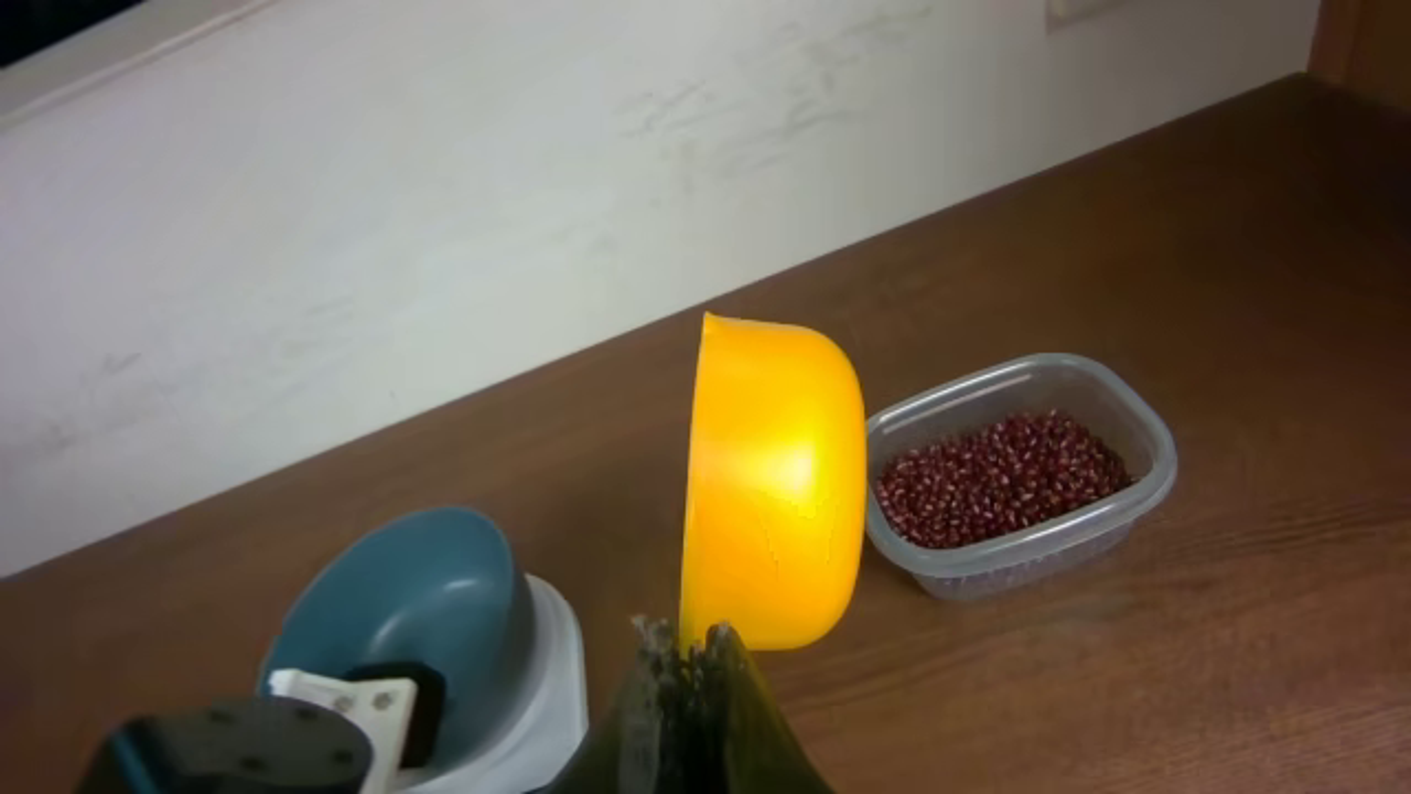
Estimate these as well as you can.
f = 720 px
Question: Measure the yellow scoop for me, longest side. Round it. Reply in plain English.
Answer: That's around 5 cm.

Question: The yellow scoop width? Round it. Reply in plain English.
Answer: Around 3 cm, I'd say.

